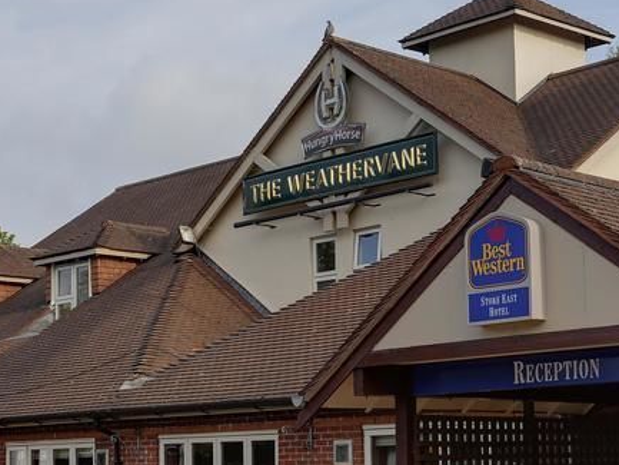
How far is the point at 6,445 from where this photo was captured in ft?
76.5

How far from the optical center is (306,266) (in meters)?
22.7

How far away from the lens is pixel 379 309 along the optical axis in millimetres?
11420

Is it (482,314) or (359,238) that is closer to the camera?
(482,314)

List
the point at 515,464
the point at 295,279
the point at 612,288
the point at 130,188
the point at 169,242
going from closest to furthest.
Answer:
the point at 612,288, the point at 515,464, the point at 295,279, the point at 169,242, the point at 130,188

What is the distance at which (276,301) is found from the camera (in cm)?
2332

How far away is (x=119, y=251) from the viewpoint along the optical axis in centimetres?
2788

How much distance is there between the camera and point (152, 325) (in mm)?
22666

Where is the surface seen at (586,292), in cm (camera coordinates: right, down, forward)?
(208, 45, 1001)

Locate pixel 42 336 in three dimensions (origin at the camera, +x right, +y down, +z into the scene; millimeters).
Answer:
(-5197, 2040, 26488)

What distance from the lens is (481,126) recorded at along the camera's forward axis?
2103cm

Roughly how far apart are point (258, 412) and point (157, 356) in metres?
4.04

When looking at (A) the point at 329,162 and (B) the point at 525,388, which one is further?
(A) the point at 329,162

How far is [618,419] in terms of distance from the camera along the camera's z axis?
43.9ft

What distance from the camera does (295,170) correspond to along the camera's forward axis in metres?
22.6

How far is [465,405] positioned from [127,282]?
15.4m

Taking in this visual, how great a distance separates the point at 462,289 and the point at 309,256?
11.8 m

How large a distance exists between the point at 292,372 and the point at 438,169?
4.57 metres

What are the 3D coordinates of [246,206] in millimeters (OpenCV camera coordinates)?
(-1088, -442, 23637)

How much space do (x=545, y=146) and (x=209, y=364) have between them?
642 cm

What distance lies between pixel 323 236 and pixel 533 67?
5665mm

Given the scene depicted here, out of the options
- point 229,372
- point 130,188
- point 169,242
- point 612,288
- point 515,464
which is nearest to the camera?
point 612,288
